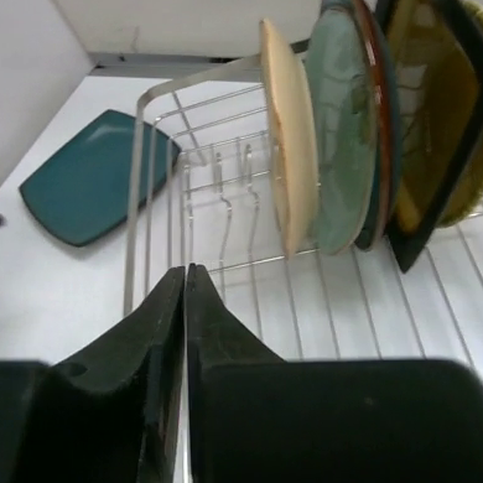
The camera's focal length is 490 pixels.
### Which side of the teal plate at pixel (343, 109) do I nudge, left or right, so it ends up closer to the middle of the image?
right

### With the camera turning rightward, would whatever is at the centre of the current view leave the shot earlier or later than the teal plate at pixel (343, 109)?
earlier

